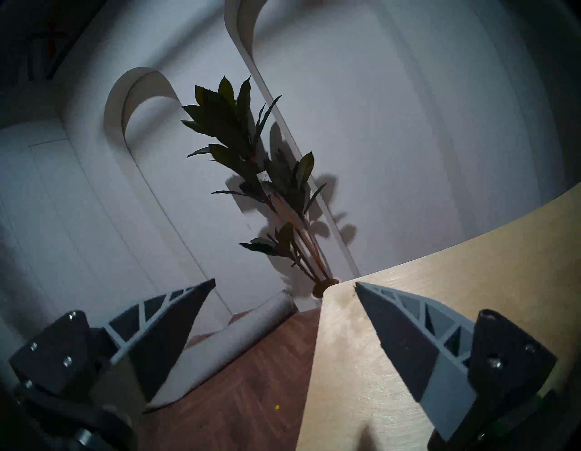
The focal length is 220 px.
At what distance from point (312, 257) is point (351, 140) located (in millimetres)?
780

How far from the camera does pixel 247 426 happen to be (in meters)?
0.958

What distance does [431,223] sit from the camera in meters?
1.398

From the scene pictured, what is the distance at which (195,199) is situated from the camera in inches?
69.40

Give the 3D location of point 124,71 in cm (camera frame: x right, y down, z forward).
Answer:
(-115.9, -110.2, 131.9)

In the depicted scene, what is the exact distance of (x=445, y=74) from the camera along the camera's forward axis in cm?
94.3

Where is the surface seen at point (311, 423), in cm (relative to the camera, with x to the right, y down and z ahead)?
(3.0, 22.3, 21.5)

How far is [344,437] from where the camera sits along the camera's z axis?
184mm

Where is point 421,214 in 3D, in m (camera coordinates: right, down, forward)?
(0.900, -0.066, 1.396)

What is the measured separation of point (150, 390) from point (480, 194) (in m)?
1.584

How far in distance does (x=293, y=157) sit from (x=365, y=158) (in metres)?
0.468

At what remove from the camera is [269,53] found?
1272 mm

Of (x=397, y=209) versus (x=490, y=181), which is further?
(x=397, y=209)

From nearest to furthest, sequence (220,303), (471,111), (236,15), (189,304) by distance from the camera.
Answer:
1. (189,304)
2. (471,111)
3. (236,15)
4. (220,303)

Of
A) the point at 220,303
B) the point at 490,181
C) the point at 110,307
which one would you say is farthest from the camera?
the point at 220,303

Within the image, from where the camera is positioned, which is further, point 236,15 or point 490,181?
point 236,15

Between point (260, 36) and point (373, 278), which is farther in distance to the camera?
point (260, 36)

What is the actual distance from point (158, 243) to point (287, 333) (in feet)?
4.175

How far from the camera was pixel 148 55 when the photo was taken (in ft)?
4.088

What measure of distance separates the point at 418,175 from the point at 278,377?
1482 mm

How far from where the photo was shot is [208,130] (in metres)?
1.024

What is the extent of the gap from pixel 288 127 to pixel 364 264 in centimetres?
111.9

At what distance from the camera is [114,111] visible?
156.1cm
